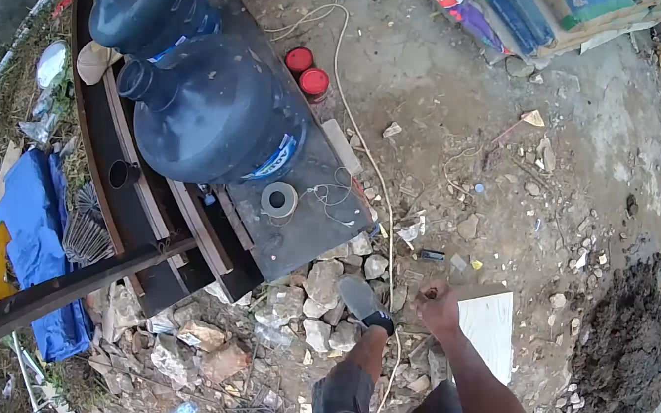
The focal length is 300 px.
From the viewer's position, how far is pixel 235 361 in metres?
1.004

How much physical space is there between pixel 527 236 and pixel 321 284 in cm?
78.8

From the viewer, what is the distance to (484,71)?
0.977 m

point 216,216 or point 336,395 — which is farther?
point 216,216

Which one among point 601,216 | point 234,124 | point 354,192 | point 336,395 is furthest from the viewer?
point 601,216

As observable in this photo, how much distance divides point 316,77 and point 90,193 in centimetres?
99.8

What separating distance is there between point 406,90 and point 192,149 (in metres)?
0.844

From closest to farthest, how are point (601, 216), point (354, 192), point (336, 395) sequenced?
1. point (336, 395)
2. point (354, 192)
3. point (601, 216)

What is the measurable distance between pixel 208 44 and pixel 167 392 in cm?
139.9

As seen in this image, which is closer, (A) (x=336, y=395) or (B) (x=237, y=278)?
(A) (x=336, y=395)

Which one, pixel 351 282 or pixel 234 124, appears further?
pixel 351 282

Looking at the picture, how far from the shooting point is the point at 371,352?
765mm

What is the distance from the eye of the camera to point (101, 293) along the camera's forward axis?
1005mm

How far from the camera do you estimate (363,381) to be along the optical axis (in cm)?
62.0

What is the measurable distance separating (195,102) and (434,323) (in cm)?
53.2

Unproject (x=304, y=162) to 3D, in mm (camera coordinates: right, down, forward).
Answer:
(-66, -111, 762)

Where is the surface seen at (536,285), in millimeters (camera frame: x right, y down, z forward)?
(794, 284, 945)

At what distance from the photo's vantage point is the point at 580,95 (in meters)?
0.931

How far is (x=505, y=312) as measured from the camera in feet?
2.454

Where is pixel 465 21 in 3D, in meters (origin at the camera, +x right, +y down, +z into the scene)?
(0.469, -0.683, 0.863)

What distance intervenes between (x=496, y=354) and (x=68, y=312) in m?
1.612

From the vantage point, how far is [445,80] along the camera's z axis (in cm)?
101.5

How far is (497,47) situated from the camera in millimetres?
818
